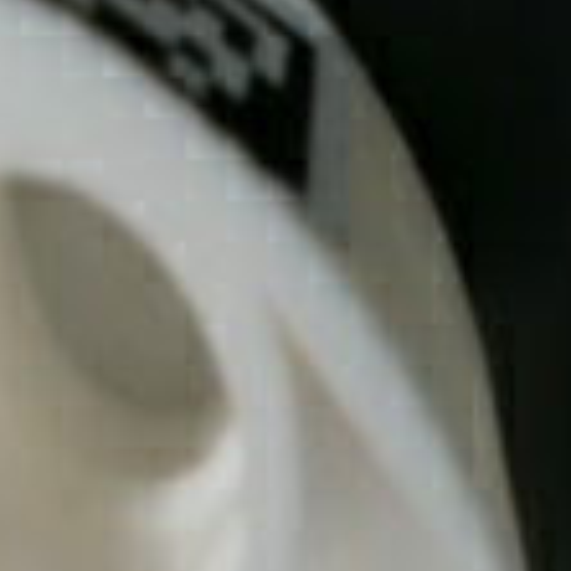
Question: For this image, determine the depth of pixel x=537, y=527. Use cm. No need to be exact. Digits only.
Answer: 9

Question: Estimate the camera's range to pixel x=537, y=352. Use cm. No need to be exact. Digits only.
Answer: 8

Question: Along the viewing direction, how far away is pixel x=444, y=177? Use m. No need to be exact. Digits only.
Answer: 0.08

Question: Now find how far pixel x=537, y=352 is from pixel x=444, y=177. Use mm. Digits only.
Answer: 15

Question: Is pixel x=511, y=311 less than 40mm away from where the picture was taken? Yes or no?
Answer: no

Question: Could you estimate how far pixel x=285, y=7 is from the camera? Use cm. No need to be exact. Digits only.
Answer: 7

